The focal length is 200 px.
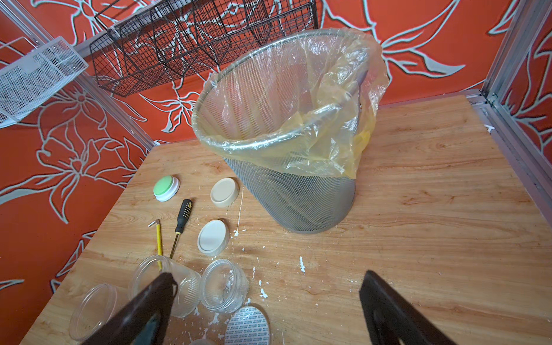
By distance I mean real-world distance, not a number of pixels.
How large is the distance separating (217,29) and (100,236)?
28.22 inches

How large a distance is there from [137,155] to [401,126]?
1.020m

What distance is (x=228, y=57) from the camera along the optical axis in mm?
565

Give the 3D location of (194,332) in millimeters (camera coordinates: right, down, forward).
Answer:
(-160, 292, 387)

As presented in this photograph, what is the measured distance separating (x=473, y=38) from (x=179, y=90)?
2.680 ft

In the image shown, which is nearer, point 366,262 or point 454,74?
point 366,262

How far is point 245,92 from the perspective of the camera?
0.402 m

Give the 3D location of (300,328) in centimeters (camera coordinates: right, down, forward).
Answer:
(4.0, 24.5, 34.1)

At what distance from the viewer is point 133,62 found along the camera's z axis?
601 mm

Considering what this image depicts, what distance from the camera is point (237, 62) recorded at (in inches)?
14.75

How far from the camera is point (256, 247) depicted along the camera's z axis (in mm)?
451

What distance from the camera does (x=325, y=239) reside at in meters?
0.415

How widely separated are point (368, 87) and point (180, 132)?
80.1 centimetres

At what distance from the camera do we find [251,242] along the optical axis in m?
0.463

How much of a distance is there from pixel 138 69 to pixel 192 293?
63.8cm

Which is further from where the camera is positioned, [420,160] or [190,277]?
[420,160]

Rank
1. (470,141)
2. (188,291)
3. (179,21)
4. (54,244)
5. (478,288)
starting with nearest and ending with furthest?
(478,288)
(188,291)
(470,141)
(179,21)
(54,244)

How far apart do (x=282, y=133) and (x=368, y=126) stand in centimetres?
13.8

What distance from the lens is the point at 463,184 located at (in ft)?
1.291

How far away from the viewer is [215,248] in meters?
0.466

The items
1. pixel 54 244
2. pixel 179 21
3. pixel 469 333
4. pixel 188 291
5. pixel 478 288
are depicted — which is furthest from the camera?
pixel 54 244

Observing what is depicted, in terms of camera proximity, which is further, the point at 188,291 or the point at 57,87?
the point at 57,87

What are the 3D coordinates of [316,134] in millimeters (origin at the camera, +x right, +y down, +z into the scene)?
(40, -36, 201)
